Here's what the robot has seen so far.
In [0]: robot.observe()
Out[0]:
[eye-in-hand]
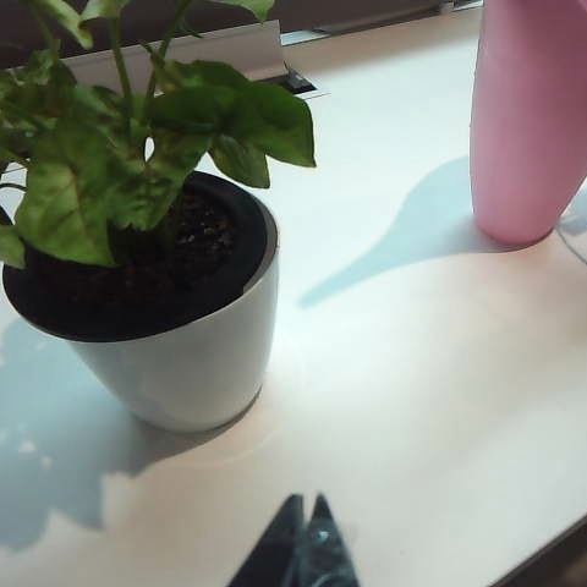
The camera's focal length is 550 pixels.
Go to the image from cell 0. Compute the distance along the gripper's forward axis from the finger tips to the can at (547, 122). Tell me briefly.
Roughly 33.1 cm.
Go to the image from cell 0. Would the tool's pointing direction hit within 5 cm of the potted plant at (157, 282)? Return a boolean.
False
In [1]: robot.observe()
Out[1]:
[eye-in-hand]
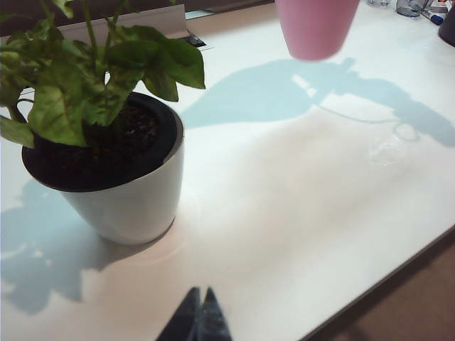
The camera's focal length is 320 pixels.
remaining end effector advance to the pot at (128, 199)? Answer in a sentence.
It's 16.4 cm.
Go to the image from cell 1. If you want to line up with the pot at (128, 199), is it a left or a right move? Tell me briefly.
Left, that's it.
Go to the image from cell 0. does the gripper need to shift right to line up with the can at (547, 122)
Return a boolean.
True
